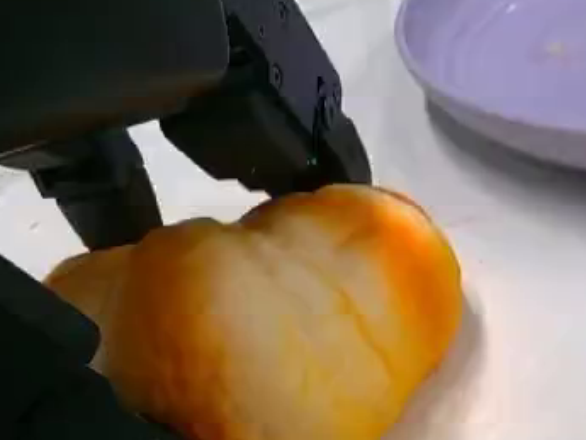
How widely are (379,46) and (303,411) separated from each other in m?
0.204

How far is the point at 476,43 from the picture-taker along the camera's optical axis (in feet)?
0.793

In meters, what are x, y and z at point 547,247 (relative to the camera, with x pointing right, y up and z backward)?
(0.062, -0.007, -0.168)

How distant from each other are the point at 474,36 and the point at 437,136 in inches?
1.91

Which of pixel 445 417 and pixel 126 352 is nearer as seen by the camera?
pixel 126 352

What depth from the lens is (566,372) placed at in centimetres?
13.9

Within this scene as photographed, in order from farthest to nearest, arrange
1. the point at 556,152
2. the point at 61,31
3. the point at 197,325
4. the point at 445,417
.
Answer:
the point at 556,152 > the point at 445,417 > the point at 197,325 > the point at 61,31

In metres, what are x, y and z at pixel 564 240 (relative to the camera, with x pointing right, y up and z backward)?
(0.066, -0.005, -0.169)

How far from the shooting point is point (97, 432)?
0.301 ft

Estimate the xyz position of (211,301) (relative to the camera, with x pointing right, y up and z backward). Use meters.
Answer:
(-0.014, -0.014, -0.113)

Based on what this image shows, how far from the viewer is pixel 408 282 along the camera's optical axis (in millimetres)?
134

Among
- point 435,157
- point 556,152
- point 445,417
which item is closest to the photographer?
point 445,417

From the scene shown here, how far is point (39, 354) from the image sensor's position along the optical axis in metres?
0.087

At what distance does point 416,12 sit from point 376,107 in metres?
0.034

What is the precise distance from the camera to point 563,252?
166mm

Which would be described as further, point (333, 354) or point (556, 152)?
point (556, 152)

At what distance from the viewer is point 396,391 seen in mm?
130

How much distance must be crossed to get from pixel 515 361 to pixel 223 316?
0.224 feet

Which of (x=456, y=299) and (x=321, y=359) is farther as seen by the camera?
(x=456, y=299)

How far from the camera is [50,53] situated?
67 mm

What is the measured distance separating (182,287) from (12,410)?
0.121 ft

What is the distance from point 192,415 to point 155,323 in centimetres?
1.7

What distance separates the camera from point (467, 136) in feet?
0.706
